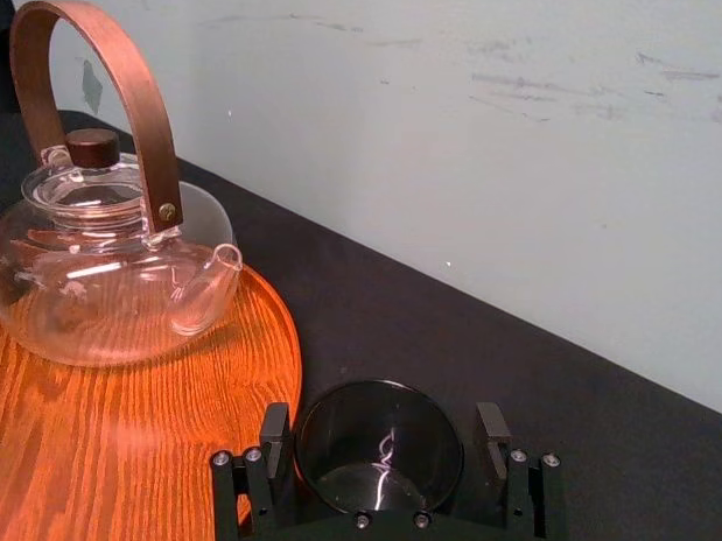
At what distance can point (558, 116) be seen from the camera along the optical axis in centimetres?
29.4

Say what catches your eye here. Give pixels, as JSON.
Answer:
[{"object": "glass", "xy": [378, 447]}]

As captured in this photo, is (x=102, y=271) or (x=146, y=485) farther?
(x=102, y=271)

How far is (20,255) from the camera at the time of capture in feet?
0.819

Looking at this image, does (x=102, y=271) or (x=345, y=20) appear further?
(x=345, y=20)

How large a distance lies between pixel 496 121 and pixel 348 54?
0.471ft

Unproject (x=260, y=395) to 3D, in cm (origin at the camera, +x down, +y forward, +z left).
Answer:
(7.3, 26.5, 5.8)

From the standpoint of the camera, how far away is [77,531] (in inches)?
7.64

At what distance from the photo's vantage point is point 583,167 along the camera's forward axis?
295 mm

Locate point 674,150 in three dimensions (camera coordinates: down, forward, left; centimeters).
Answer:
(-6.8, 26.0, -18.0)

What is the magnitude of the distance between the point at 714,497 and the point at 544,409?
0.296 ft

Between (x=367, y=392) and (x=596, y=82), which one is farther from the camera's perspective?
(x=596, y=82)

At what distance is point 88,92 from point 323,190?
0.523m

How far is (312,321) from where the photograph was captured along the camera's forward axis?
1.092 ft

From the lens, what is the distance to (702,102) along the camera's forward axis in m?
0.245

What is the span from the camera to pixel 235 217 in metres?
0.473

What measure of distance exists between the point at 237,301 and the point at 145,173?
0.133 m

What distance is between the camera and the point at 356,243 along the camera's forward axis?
1.452 ft
